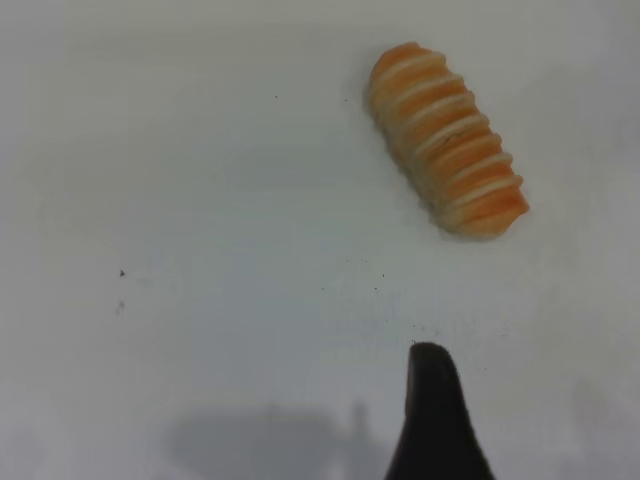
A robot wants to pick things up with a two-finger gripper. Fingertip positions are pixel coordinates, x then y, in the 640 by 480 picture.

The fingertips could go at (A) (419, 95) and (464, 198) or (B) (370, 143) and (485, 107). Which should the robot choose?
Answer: B

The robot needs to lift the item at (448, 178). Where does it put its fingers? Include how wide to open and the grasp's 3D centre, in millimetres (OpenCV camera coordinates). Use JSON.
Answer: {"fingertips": [[391, 169], [490, 122]], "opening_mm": 81, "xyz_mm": [80, -71, 428]}

